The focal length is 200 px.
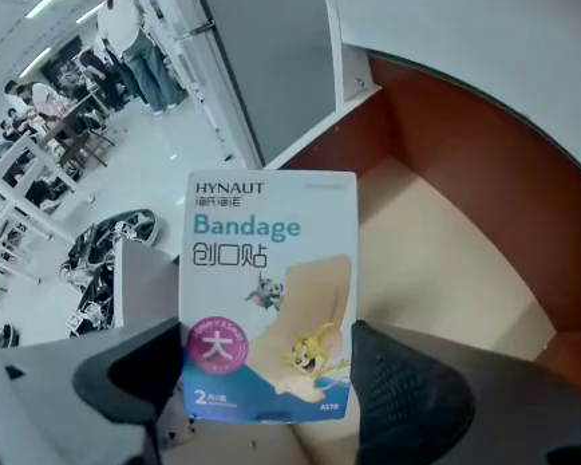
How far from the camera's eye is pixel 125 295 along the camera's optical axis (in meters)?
0.123

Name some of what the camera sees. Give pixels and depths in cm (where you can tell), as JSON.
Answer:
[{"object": "open drawer", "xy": [470, 279]}, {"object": "bandage box", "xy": [271, 290], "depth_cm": 8.9}]

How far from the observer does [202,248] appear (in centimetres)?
8.8

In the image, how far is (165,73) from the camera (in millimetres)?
1606

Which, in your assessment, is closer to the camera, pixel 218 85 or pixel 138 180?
pixel 218 85

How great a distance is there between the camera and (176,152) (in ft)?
4.270

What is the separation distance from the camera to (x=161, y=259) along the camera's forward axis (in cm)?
18.4

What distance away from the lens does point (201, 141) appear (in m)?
1.287

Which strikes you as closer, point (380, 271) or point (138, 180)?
point (380, 271)

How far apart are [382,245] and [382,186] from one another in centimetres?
7.3

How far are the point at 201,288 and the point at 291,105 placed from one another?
61.0 centimetres

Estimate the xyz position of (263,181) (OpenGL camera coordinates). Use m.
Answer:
(-0.013, 0.024, -0.093)

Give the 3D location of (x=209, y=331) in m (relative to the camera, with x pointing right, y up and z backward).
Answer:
(-0.035, -0.044, -0.080)

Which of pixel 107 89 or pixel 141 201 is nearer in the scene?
pixel 141 201

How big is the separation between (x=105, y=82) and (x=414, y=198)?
12.526ft

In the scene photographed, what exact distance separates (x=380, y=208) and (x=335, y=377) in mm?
192

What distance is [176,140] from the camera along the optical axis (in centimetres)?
140.0

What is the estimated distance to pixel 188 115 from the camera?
5.199 feet
